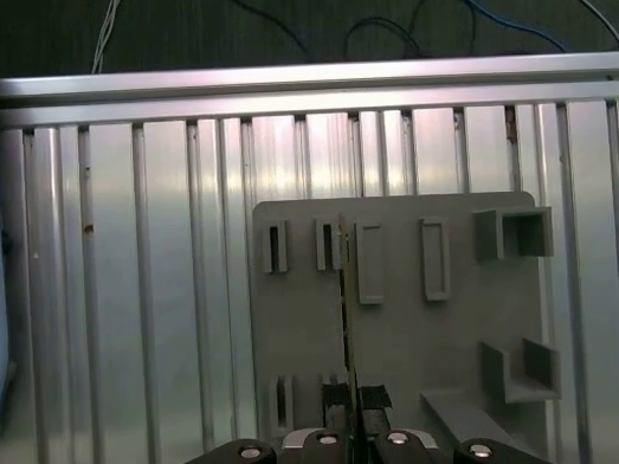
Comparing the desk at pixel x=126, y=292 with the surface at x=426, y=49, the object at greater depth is the surface at x=426, y=49.
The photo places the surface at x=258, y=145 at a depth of 34.8 centimetres.
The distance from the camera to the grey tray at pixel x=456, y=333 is 33.7 centimetres.
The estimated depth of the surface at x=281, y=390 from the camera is 32.3 centimetres.
